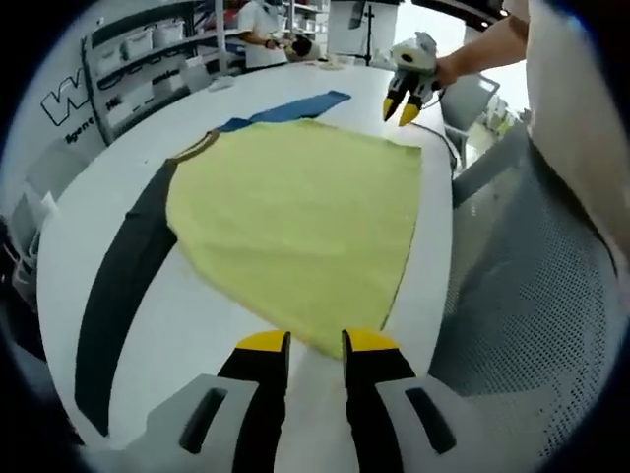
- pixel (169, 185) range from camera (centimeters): 26.7
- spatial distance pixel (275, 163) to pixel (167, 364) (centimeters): 29.5
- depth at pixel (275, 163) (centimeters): 29.9
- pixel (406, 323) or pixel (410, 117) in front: pixel (406, 323)
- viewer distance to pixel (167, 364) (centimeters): 12.8
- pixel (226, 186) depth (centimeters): 26.3
